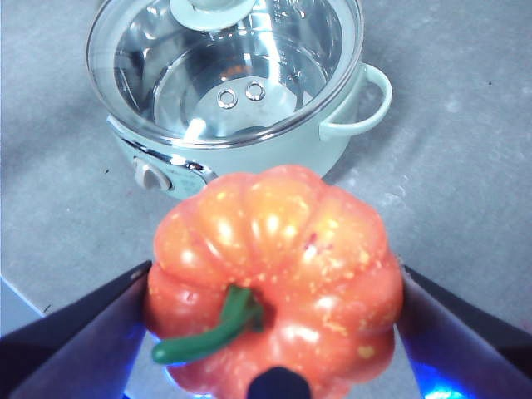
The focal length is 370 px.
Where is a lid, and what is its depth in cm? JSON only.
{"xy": [237, 85], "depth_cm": 46.6}
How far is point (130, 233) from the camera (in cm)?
40.8
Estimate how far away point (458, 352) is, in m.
0.096
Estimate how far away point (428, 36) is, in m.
0.493
